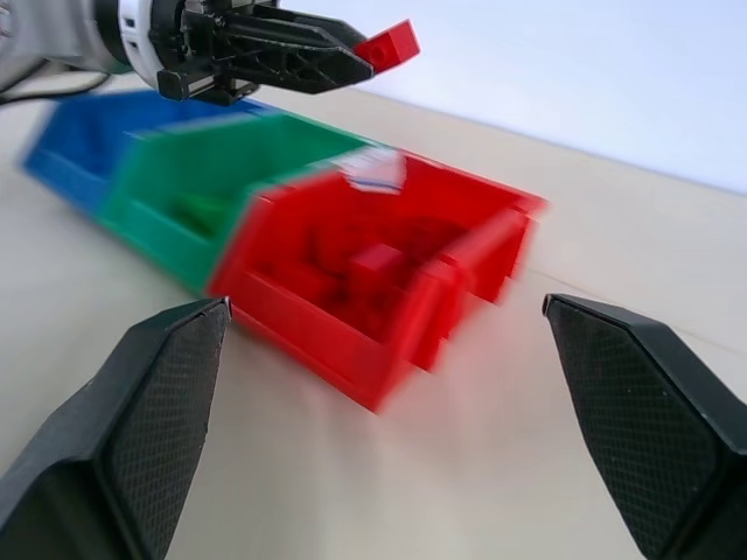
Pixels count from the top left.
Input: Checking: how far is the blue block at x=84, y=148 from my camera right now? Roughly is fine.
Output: about 0.39 m
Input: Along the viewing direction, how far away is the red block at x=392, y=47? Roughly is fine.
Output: about 0.20 m
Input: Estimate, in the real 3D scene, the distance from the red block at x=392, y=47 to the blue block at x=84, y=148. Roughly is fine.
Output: about 0.31 m
